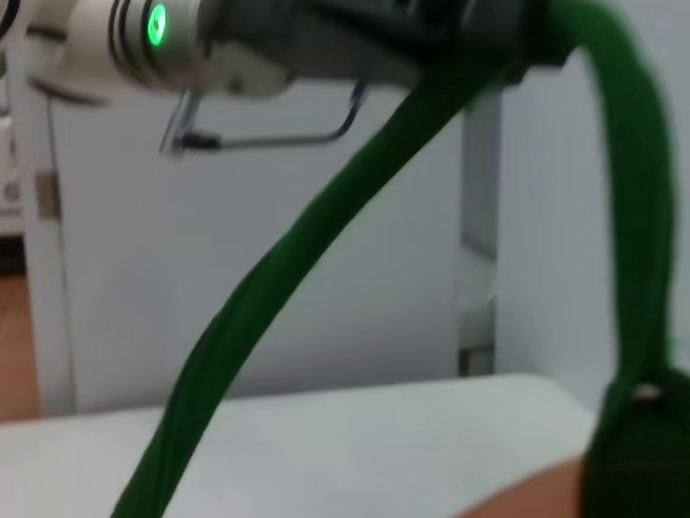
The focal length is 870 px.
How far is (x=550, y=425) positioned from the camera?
76.9 centimetres

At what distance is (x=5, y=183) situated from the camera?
3.526m

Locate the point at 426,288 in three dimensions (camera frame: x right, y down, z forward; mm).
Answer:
(84, 30, 898)

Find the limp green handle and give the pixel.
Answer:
[273,292]

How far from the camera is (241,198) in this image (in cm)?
80.2

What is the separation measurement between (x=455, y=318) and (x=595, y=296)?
0.171m

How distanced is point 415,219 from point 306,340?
0.529ft

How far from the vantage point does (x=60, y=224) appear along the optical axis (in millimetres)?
767

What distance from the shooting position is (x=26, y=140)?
741mm

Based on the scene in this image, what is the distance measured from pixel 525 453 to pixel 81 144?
17.89 inches

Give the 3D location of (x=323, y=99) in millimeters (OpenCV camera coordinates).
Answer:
(-19, -145, 801)

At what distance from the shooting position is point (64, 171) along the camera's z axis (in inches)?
29.68

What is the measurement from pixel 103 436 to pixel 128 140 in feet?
0.845

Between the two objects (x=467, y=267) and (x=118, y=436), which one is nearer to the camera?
(x=118, y=436)

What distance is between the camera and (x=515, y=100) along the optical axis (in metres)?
0.883

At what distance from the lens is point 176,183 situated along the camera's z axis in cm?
78.2
